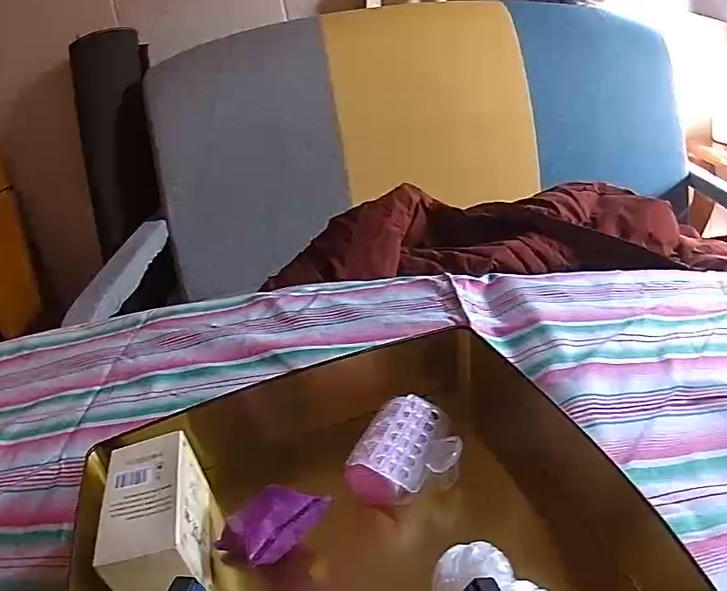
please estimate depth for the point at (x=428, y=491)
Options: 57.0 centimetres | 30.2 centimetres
30.2 centimetres
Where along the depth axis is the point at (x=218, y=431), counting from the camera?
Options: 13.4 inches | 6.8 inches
13.4 inches
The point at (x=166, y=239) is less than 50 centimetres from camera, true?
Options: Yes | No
No
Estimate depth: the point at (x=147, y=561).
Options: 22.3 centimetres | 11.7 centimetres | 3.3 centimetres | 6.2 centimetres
22.3 centimetres
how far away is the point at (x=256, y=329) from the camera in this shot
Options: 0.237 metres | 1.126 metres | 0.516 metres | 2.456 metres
0.516 metres
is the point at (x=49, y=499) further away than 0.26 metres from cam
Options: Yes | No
Yes
